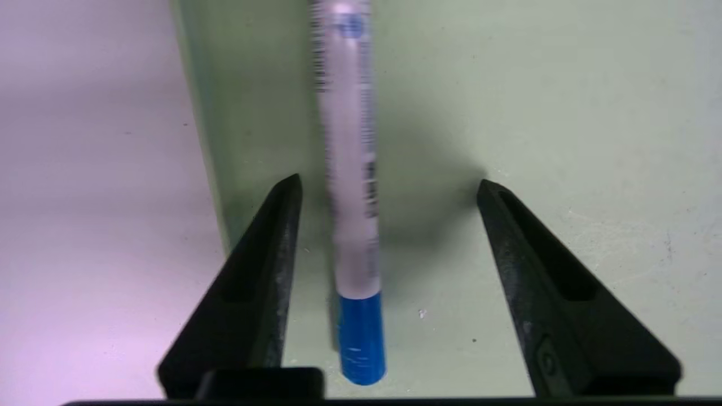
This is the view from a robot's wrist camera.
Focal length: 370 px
1. Width across the blue cap seen at column 359, row 323, please.
1.6 cm.
2. The blue cap seen at column 359, row 323 is how far from the camera?
(A) 50.5 cm (B) 12.8 cm (C) 32.0 cm (D) 20.3 cm
(B)
